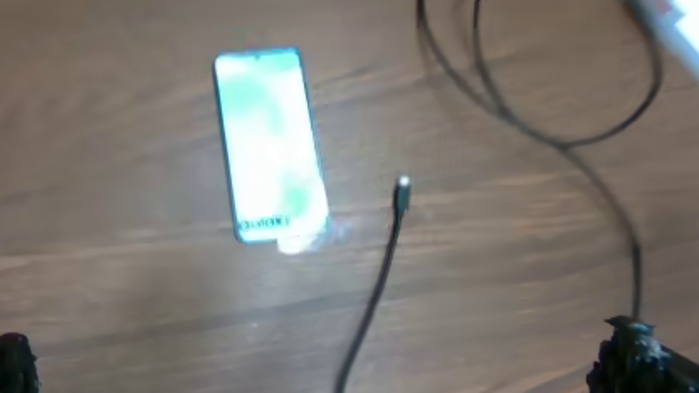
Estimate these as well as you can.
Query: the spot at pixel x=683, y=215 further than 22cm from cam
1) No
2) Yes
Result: 2) Yes
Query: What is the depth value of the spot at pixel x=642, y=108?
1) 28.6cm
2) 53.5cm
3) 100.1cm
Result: 2) 53.5cm
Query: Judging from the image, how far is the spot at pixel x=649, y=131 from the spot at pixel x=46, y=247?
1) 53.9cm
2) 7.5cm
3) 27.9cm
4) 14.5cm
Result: 1) 53.9cm
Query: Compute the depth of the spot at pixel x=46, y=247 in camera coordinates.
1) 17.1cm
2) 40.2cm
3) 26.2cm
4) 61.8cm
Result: 2) 40.2cm
